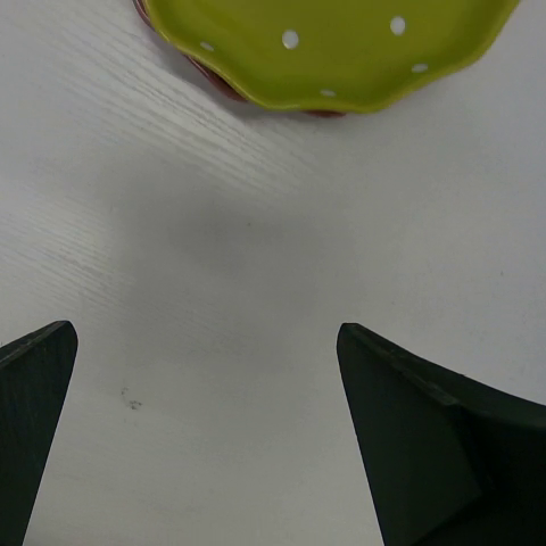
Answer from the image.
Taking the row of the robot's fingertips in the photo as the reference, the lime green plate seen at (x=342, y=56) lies above it.
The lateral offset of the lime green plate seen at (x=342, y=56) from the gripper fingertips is 59 mm right.
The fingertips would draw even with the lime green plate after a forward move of 125 mm.
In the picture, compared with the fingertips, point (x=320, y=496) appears lower.
